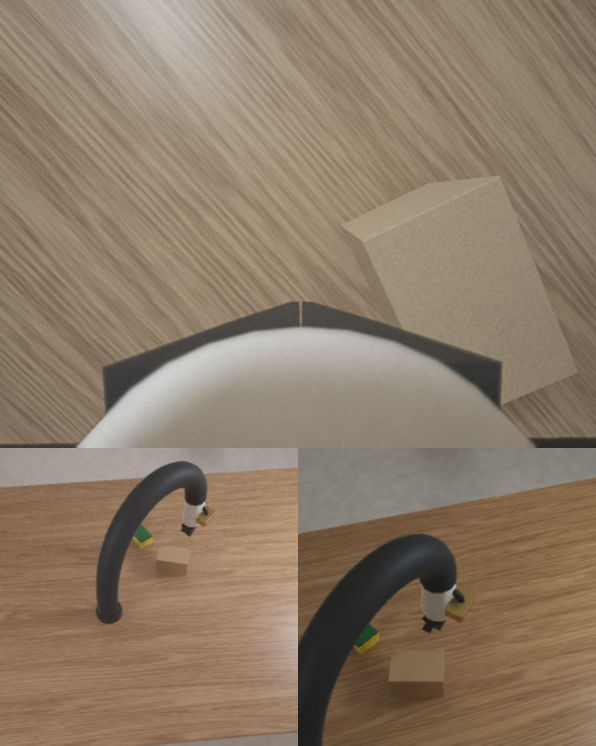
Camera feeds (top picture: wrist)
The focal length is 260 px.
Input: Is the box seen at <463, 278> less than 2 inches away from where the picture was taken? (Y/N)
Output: N
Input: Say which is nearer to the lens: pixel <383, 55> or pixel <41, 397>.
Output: The nearer one is pixel <383, 55>.
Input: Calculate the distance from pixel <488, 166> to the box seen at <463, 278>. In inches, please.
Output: I get 4 inches.
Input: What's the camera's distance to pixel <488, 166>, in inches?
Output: 8 inches or so.
